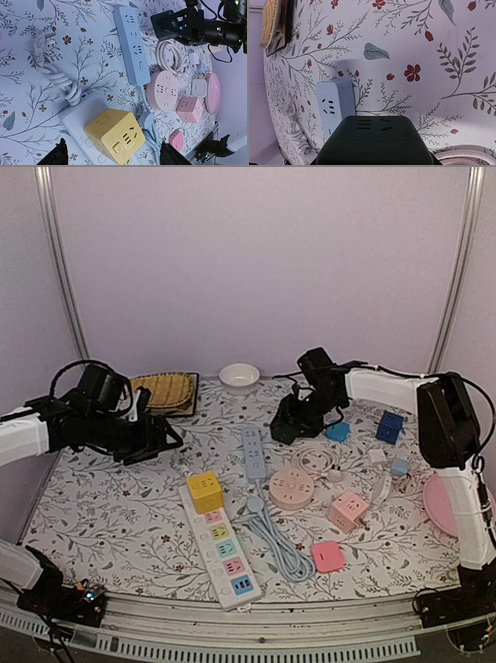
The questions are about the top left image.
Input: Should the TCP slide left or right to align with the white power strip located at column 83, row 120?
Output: Left, judging by the image.
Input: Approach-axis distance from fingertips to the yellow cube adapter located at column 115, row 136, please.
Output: Roughly 6.4 centimeters ahead of the tips.
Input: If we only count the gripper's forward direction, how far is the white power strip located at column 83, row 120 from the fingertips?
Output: 10.3 centimeters ahead.
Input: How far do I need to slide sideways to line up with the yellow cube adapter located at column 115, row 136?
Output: I'd say 0.1 centimeters to the right.
